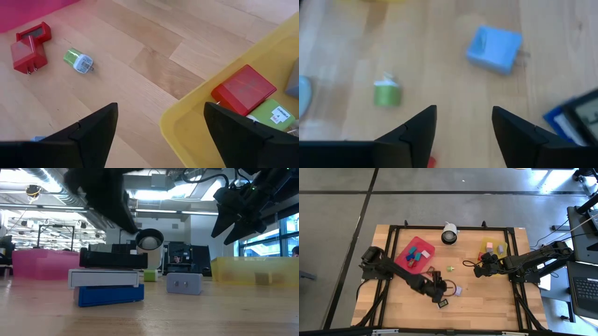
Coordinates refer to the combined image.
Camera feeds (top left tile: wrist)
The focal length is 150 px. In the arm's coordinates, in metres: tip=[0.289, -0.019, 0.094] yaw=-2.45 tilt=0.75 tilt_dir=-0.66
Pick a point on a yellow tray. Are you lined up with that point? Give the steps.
Yellow tray: at (187, 126)
Going straight down, the gripper lands at: (172, 125)
Gap right in the image ≈ 0.020 m
Gap up in the image ≈ -0.001 m
Image right, in the arm's axes = (cos(yaw), sin(yaw)) = (cos(-2.45), sin(-2.45)) = (-0.770, -0.638)
Image up, in the arm's axes = (-sin(yaw), cos(yaw)) = (0.638, -0.770)
Move = gap right * image right + gap up * image up = 0.020 * (-0.770, -0.638) + (-0.001) * (0.638, -0.770) = (-0.016, -0.012) m
Target = tip + move = (0.289, -0.019) + (-0.016, -0.012) = (0.273, -0.031) m
Distance to move = sqrt((-0.016)^2 + (-0.012)^2) = 0.02000 m
Lined up (within 0.02 m)? 0.02000 >= 0.02, so no
